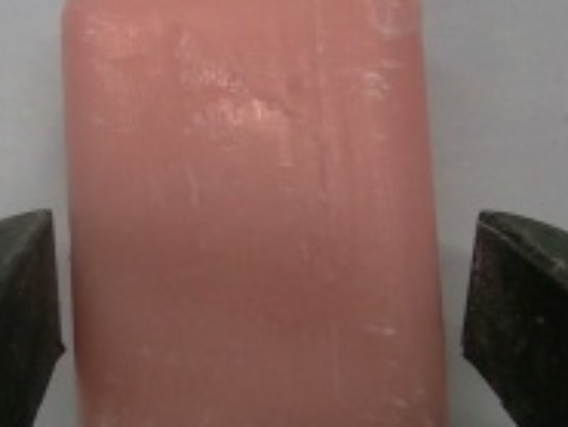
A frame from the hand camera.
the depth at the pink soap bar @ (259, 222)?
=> Maybe 8.8 centimetres.
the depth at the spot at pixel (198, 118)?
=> Maybe 8.8 centimetres.
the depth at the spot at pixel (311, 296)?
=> Maybe 8.8 centimetres.
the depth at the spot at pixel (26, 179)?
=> Maybe 11.7 centimetres.
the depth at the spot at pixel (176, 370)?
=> Maybe 8.7 centimetres.
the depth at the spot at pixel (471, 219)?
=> Maybe 11.9 centimetres.
